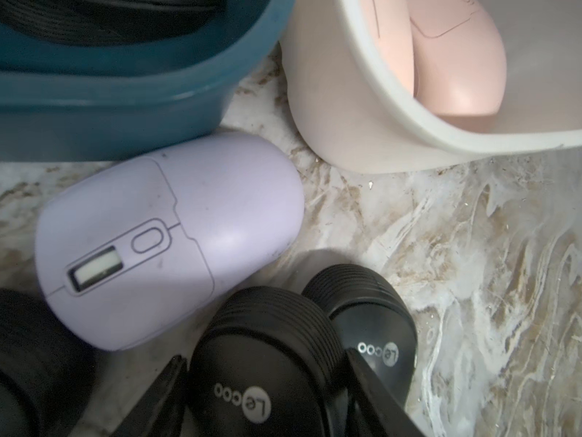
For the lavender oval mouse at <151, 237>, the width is 2.0 inches.
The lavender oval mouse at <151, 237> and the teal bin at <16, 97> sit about 1.6 inches from each other.
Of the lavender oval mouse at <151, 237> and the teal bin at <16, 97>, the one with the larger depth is the lavender oval mouse.
